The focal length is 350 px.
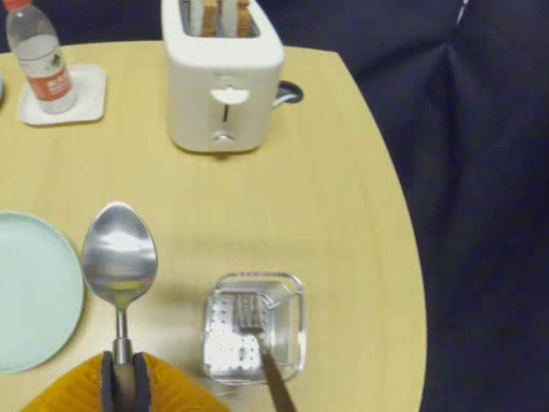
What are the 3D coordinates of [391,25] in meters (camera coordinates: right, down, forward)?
(0.338, -0.465, 0.684)

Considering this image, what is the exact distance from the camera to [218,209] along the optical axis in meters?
0.409

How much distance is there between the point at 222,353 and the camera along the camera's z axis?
1.013 feet

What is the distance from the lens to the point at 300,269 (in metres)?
0.395

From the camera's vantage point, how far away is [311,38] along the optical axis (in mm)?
718

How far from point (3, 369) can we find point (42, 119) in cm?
40.0

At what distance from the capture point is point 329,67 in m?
0.642

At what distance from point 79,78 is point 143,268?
0.495 metres

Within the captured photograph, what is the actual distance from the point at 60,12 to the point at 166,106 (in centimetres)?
38.9

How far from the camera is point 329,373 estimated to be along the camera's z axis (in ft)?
1.100

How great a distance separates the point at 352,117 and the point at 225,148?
256 millimetres

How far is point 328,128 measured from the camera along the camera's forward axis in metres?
0.531

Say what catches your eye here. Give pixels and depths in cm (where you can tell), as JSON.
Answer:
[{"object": "spoon", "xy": [119, 261], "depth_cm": 13.2}, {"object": "wire cutlery holder", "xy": [253, 327]}]

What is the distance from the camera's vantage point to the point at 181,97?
34.9 centimetres

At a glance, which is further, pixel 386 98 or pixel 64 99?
pixel 386 98

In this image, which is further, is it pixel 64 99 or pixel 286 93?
pixel 286 93

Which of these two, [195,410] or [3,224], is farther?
[3,224]

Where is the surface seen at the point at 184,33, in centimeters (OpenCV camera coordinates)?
(-7.7, -20.9, 31.7)
